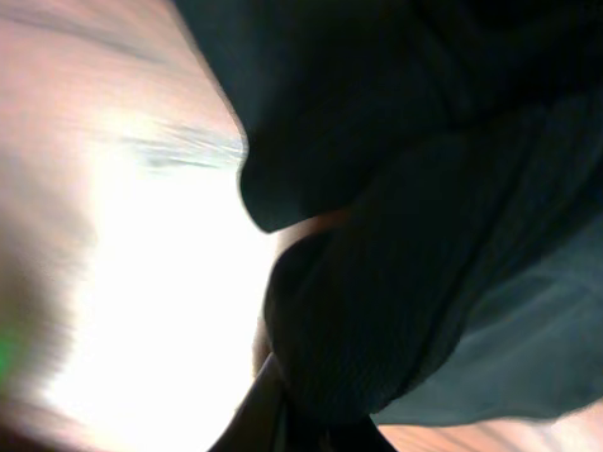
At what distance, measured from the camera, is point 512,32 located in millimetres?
123

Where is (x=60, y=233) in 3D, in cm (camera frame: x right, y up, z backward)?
(-9.1, -0.3, -15.3)

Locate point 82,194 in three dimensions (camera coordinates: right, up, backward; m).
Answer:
(-0.079, 0.011, -0.147)

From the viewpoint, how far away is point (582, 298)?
169 millimetres

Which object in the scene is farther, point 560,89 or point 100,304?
point 100,304

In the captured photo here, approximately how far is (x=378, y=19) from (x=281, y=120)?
0.04m

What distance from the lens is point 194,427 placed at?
7.80 inches

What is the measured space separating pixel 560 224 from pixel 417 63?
0.252 feet

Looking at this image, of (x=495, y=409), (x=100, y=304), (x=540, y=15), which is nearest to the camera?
(x=540, y=15)

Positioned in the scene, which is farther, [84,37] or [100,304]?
[100,304]

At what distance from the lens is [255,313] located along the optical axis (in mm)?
172

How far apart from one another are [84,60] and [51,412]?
0.527 ft

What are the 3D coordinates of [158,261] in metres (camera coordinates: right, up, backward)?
(-0.055, -0.014, -0.160)

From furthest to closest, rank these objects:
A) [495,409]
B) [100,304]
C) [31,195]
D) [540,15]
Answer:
[495,409]
[100,304]
[31,195]
[540,15]

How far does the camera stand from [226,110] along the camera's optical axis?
137mm

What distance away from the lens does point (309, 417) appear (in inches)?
2.73

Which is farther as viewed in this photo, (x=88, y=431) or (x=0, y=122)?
(x=88, y=431)

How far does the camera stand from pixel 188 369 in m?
0.18

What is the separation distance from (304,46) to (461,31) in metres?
0.05

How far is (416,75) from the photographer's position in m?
0.13

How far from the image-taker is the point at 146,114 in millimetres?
137

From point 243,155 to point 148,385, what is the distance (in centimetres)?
11.7

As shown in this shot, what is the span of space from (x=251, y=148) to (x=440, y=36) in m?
0.07
